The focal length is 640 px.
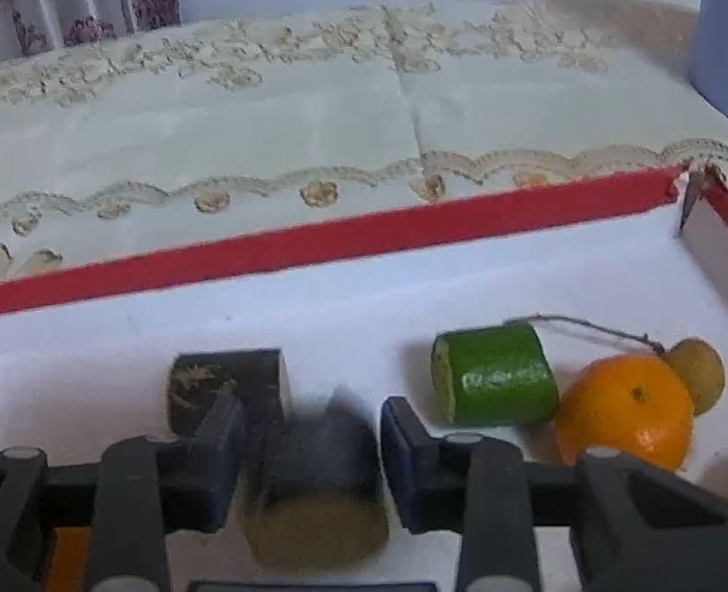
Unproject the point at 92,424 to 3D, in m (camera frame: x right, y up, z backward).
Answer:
(-0.094, -0.046, -0.206)

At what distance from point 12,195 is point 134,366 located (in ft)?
0.552

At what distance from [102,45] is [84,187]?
0.706 ft

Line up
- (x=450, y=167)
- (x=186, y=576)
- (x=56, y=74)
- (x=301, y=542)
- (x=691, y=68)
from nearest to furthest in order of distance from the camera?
(x=301, y=542) < (x=186, y=576) < (x=450, y=167) < (x=691, y=68) < (x=56, y=74)

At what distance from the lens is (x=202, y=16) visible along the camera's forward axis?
1.127m

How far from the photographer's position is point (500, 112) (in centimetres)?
35.2

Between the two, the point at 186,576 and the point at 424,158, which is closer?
the point at 186,576

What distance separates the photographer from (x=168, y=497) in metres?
0.093

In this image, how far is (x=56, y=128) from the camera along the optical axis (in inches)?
14.45

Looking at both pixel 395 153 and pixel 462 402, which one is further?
pixel 395 153

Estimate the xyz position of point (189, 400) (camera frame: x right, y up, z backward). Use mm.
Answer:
(-49, -30, -175)

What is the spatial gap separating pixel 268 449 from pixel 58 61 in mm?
453

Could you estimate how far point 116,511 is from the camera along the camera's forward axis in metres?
0.076

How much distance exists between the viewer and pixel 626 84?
374mm

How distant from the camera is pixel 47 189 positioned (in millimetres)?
320

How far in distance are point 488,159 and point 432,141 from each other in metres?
0.034

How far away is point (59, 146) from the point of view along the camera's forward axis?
34.9 centimetres

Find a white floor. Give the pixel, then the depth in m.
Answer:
[347,319], 0.236 m
